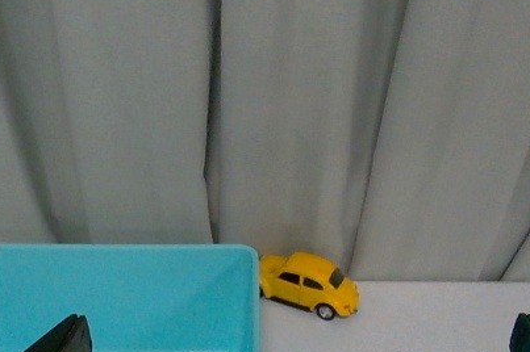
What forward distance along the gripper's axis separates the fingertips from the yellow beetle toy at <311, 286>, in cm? In the gripper's forward direction, the gap from the tips to the yellow beetle toy at <311, 286> measures 28.3cm.
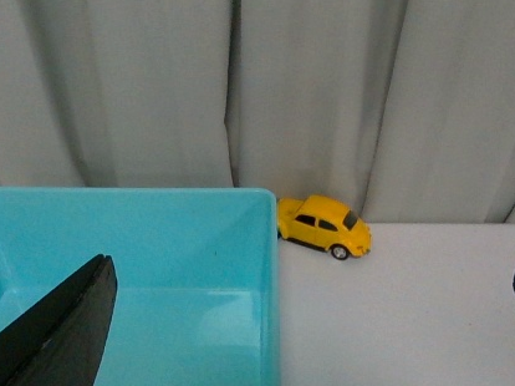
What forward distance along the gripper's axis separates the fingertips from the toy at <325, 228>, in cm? In the gripper's forward direction, the gap from the tips to the toy at <325, 228> measures 28.3cm.
